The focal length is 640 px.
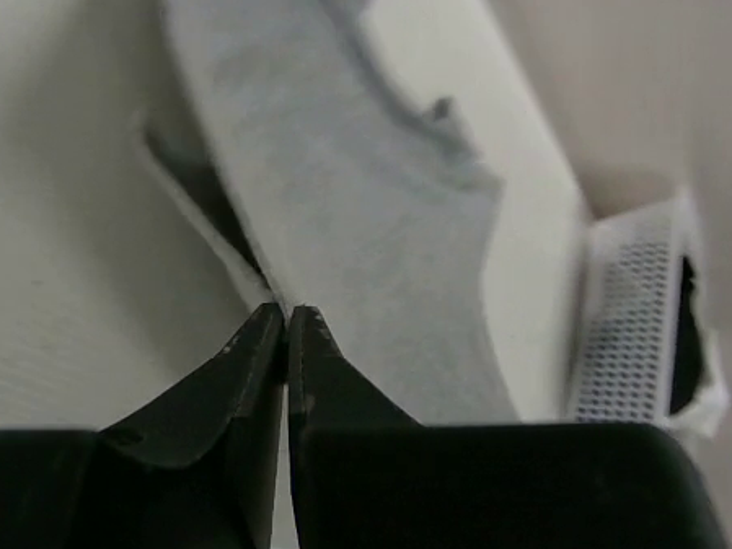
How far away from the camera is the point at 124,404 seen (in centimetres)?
25.9

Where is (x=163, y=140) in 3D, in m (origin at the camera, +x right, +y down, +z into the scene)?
(-0.090, -0.059, 0.273)

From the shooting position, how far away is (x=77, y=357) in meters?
0.241

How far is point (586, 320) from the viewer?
77.2cm

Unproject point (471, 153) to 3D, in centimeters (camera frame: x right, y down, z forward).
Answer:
(7.7, -8.9, 47.4)

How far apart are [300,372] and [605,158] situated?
2.471 ft

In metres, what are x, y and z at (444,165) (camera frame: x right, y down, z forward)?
(0.053, -0.075, 0.439)

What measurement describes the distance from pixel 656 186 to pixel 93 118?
28.21 inches

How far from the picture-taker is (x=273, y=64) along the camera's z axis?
29.8cm

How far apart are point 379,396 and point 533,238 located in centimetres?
59.6

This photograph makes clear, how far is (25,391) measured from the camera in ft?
0.733

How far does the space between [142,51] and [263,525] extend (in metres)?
0.230

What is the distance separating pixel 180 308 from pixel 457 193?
0.238 m

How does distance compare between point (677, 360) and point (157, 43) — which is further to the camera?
point (677, 360)

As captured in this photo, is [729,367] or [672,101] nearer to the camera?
[672,101]

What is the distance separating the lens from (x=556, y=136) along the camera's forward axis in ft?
2.369

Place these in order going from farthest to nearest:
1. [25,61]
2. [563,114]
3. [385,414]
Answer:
[563,114], [25,61], [385,414]

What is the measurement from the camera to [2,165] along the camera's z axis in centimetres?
21.4

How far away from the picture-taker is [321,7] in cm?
34.4

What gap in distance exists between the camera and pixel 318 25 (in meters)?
0.339

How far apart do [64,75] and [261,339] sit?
176mm

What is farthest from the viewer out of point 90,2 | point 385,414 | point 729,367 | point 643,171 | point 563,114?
point 729,367

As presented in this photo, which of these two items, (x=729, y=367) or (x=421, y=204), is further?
(x=729, y=367)
